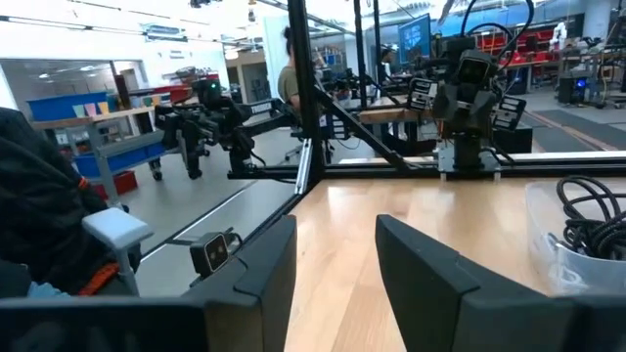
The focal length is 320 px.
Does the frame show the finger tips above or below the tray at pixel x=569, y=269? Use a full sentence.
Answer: In the frame, the finger tips are above the tray at pixel x=569, y=269.
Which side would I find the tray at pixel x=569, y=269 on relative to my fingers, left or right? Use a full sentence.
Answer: With respect to the fingers, the tray at pixel x=569, y=269 is located on the right.
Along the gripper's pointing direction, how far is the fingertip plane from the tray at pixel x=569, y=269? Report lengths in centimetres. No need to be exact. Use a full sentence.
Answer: Looking down the gripper's axis, the fingertips are behind the tray at pixel x=569, y=269 by 14 cm.
